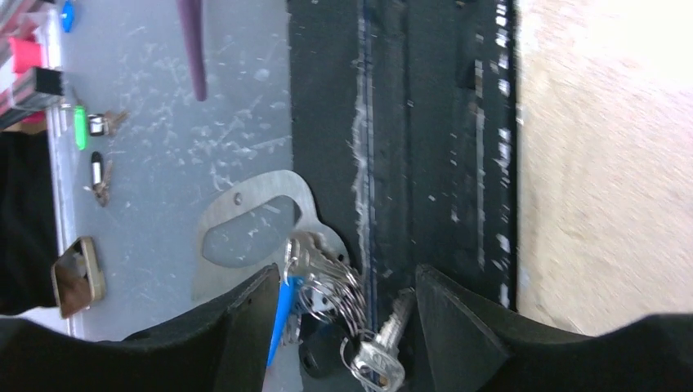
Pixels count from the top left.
Prompt: In this picture, how far from the camera is the scratched metal sheet at (x=163, y=98)?
Response: Roughly 27.6 centimetres from the viewpoint.

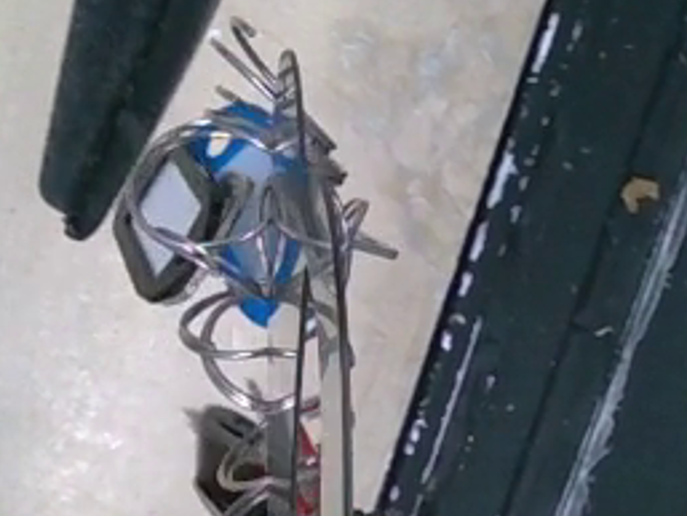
Prompt: In this picture, how far from the camera is the spot at (x=568, y=469)?
Response: Roughly 39.7 centimetres from the viewpoint.

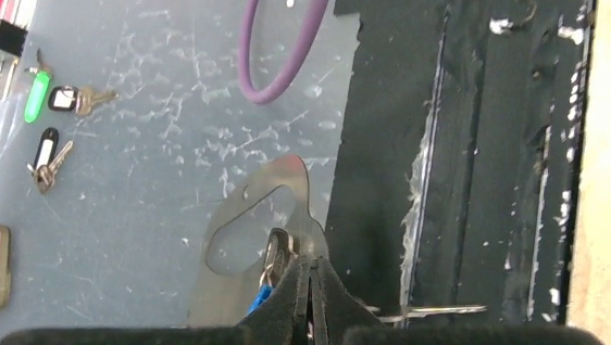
Prompt: In this picture, how far from the camera is the spot at (x=323, y=306)?
Response: Roughly 9.3 centimetres from the viewpoint.

